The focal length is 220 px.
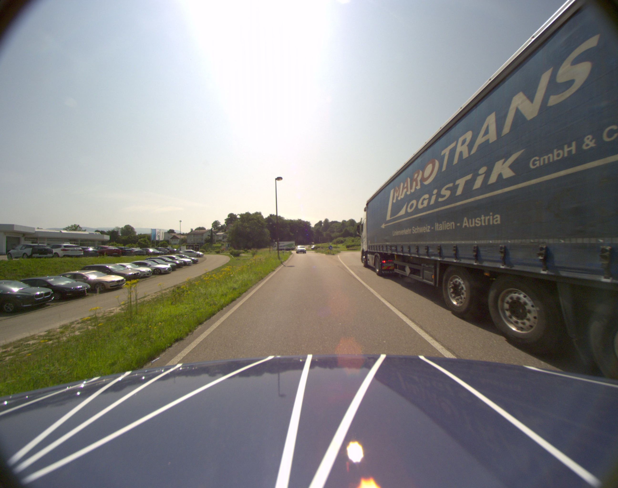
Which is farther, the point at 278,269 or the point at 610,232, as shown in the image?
the point at 278,269

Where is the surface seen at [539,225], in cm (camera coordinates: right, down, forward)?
(268, -24, 254)

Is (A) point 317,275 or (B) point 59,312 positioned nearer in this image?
(A) point 317,275

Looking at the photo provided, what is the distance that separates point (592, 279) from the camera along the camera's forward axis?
6.74 feet

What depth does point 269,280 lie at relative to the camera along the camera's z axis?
1041cm

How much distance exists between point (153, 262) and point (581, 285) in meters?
32.0

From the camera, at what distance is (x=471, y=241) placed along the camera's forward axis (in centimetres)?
370

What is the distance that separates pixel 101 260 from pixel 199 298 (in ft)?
88.9

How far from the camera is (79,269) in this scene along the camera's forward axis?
69.8 ft

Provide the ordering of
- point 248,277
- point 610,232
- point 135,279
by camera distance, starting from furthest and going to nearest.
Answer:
point 135,279 → point 248,277 → point 610,232

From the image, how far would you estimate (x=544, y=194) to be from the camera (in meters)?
2.49

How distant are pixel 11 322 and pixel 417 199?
757 inches

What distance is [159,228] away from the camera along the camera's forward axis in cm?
7146

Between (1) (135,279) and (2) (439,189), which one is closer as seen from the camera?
(2) (439,189)

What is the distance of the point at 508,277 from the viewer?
9.82 feet

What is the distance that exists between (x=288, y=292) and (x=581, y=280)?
21.7 feet

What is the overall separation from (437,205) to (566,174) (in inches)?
96.5

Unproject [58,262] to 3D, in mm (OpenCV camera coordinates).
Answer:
(-23836, 1533, 20504)

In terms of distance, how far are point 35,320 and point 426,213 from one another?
18.1 meters

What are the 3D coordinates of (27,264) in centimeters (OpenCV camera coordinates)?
(-2419, 152, 1856)

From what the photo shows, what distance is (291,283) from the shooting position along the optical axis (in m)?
9.37

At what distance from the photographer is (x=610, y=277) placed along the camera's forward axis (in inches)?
75.4

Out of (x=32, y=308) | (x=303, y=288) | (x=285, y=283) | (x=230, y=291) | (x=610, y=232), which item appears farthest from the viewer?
(x=32, y=308)
